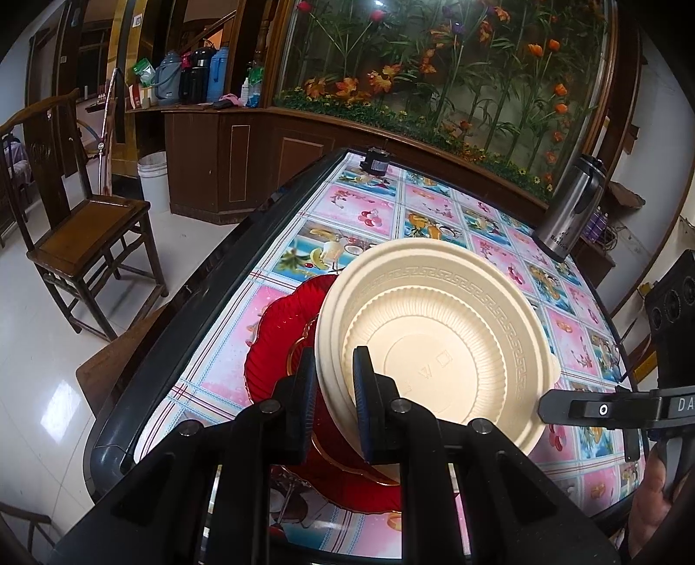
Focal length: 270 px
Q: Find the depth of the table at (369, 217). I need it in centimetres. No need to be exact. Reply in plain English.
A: The distance between the lens and the table at (369, 217) is 42 cm.
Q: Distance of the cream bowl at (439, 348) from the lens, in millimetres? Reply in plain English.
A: From the viewpoint of this photo, the cream bowl at (439, 348) is 162 mm away.
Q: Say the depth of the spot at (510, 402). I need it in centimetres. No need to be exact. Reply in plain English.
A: Measured from the camera, the spot at (510, 402) is 13 cm away.
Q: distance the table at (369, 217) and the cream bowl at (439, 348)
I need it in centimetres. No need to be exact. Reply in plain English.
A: A straight line from the table at (369, 217) to the cream bowl at (439, 348) would be 30 cm long.
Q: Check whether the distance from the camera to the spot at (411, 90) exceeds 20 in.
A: yes
